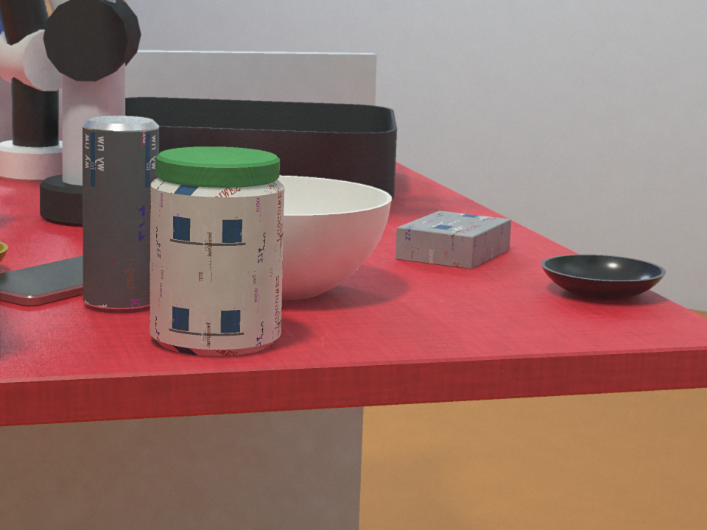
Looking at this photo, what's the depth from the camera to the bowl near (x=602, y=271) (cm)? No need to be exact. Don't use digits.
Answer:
One hundred twenty-four centimetres
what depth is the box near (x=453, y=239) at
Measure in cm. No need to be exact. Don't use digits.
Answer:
One hundred twenty-seven centimetres
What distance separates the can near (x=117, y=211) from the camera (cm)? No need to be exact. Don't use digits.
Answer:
One hundred seven centimetres
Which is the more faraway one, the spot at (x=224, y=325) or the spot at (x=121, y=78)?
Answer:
The spot at (x=121, y=78)
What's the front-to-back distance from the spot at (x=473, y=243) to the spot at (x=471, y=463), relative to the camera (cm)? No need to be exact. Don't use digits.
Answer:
One hundred forty-five centimetres
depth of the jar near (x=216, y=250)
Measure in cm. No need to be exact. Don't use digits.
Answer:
Ninety-seven centimetres
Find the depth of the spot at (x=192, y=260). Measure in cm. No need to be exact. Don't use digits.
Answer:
Ninety-eight centimetres
